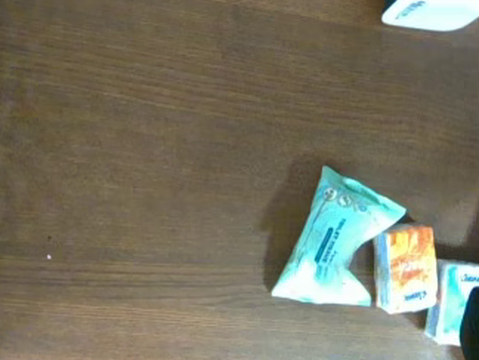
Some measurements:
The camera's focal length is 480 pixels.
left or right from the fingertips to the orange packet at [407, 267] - Right
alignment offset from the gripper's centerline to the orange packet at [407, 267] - Right by 162 mm, down by 219 mm
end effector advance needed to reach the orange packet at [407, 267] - 275 mm
